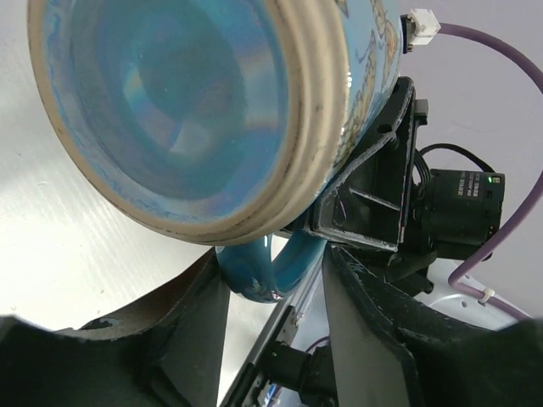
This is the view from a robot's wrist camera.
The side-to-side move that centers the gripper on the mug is 16 millimeters to the left.
